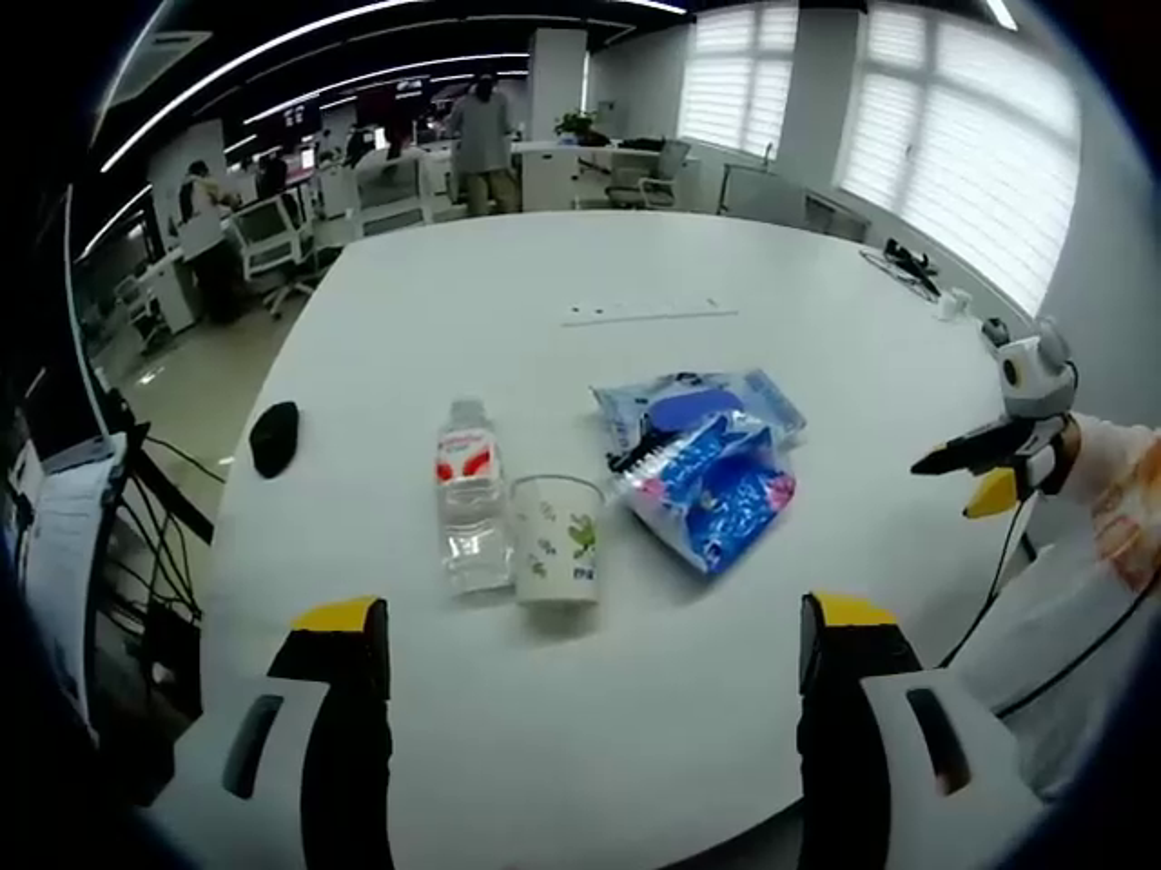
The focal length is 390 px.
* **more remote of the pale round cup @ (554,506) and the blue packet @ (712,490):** the blue packet
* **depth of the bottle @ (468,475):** 26 centimetres
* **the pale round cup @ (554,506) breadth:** 5 centimetres
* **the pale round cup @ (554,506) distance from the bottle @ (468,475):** 7 centimetres
